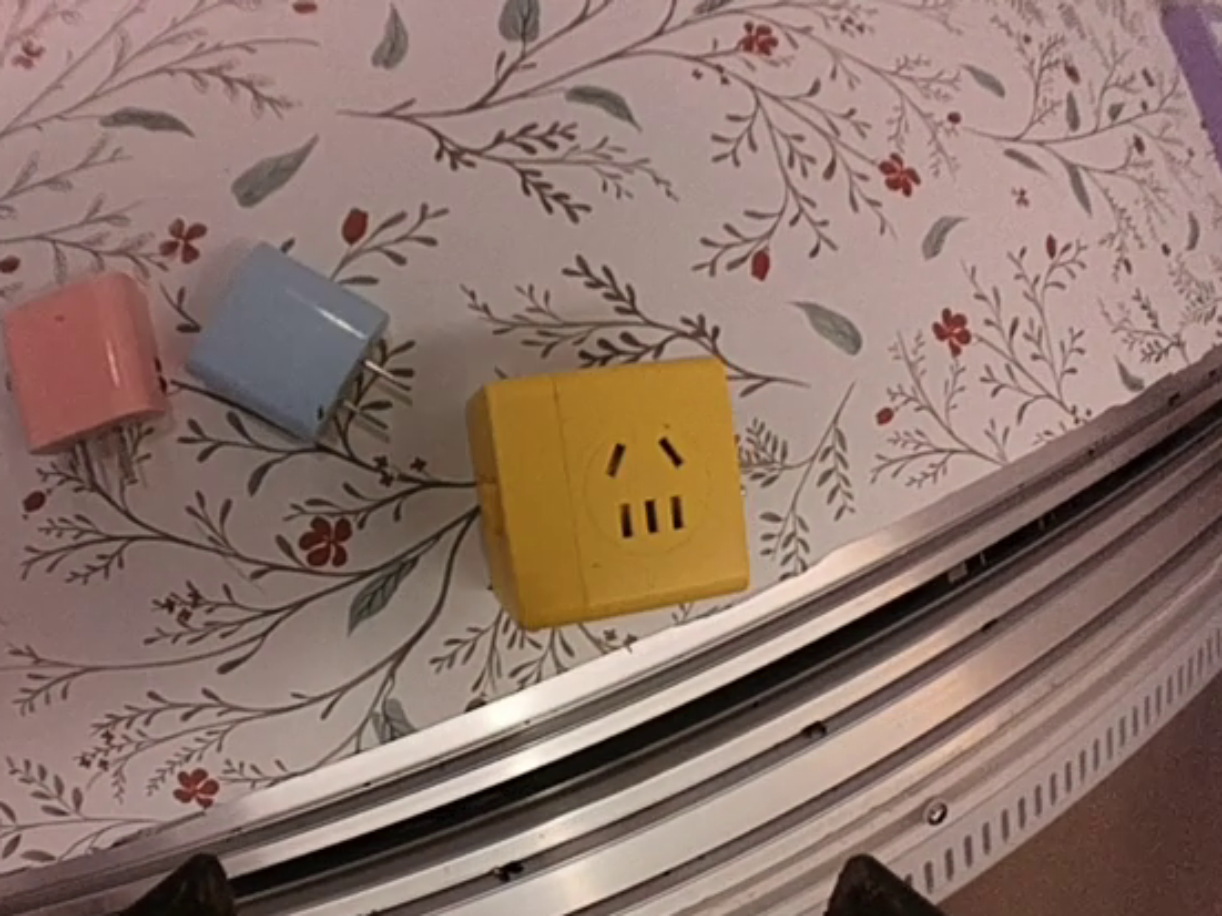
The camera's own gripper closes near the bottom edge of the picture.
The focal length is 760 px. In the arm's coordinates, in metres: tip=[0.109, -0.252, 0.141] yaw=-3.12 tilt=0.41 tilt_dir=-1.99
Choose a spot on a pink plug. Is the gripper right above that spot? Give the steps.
Pink plug: at (80, 344)
Where the gripper would land: (448, 664)
Offset right in the picture ≈ -0.105 m
Offset up in the picture ≈ 0.095 m
Picture right, in the arm's axes = (cos(yaw), sin(yaw)) = (cos(-3.12), sin(-3.12)) = (-1.000, -0.022)
Picture up, in the arm's axes = (-sin(yaw), cos(yaw)) = (0.022, -1.000)
Move = offset right * picture right + offset up * picture up = -0.105 * (-1.000, -0.022) + 0.095 * (0.022, -1.000) = (0.107, -0.093) m
New position = tip + move = (0.109, -0.252) + (0.107, -0.093) = (0.216, -0.345) m
Length of the move = sqrt(0.107^2 + (-0.093)^2) = 0.142 m
Lined up (within 0.02 m)? 0.142 >= 0.02, so no
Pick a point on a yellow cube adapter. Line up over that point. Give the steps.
Yellow cube adapter: at (608, 466)
Where the gripper would land: (448, 664)
Offset right in the picture ≈ 0.032 m
Offset up in the picture ≈ 0.060 m
Picture right, in the arm's axes = (cos(yaw), sin(yaw)) = (cos(-3.12), sin(-3.12)) = (-1.000, -0.022)
Picture up, in the arm's axes = (-sin(yaw), cos(yaw)) = (0.022, -1.000)
Move = offset right * picture right + offset up * picture up = 0.032 * (-1.000, -0.022) + 0.060 * (0.022, -1.000) = (-0.031, -0.061) m
New position = tip + move = (0.109, -0.252) + (-0.031, -0.061) = (0.078, -0.313) m
Length of the move = sqrt((-0.031)^2 + (-0.061)^2) = 0.068 m
Lined up already (within 0.02 m)? 0.068 >= 0.02, so no
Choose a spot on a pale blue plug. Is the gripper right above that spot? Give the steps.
Pale blue plug: at (282, 349)
Where the gripper would land: (448, 664)
Offset right in the picture ≈ -0.046 m
Offset up in the picture ≈ 0.092 m
Picture right, in the arm's axes = (cos(yaw), sin(yaw)) = (cos(-3.12), sin(-3.12)) = (-1.000, -0.022)
Picture up, in the arm's axes = (-sin(yaw), cos(yaw)) = (0.022, -1.000)
Move = offset right * picture right + offset up * picture up = -0.046 * (-1.000, -0.022) + 0.092 * (0.022, -1.000) = (0.048, -0.091) m
New position = tip + move = (0.109, -0.252) + (0.048, -0.091) = (0.157, -0.343) m
Length of the move = sqrt(0.048^2 + (-0.091)^2) = 0.103 m
Lined up (within 0.02 m)? 0.103 >= 0.02, so no
